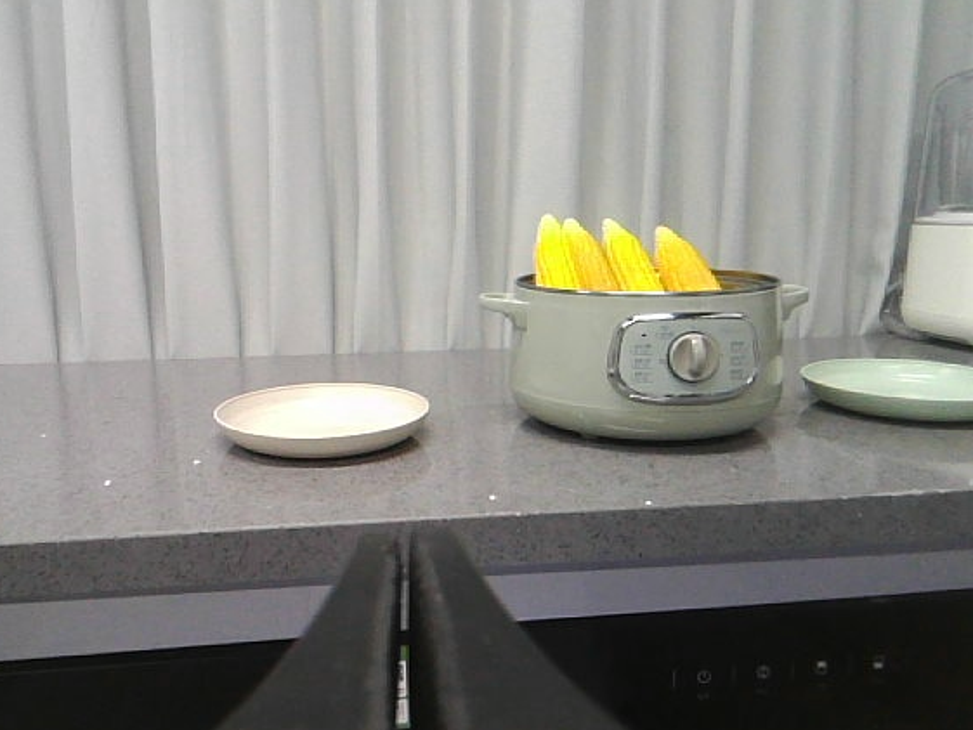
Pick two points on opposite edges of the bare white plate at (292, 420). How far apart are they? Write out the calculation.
True size ≈ 18.8 cm
Opposite edges: (215, 420), (422, 420)
Size in the image = 422 − 215 = 207 px
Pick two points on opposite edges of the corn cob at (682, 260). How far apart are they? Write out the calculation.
True size ≈ 4.1 cm
Opposite edges: (659, 274), (697, 252)
Size in the image = √((697 − 659)² + (274 − 252)²) = 44 px
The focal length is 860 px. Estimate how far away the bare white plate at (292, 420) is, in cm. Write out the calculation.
Depth = focal length × true size / size in the image = 860 × 18.8 / 207 = 78.1 cm
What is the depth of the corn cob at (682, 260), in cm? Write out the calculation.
Depth = focal length × true size / size in the image = 860 × 4.1 / 44 = 80.1 cm
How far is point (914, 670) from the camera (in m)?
0.67
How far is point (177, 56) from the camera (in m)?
1.10
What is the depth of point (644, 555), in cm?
62.4
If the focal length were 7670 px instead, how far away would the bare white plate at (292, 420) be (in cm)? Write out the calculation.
Depth = focal length × true size / size in the image = 7670 × 18.8 / 207 = 696.6 cm
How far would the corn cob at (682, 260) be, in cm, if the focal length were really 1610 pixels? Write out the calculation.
Depth = focal length × true size / size in the image = 1610 × 4.1 / 44 = 150.0 cm
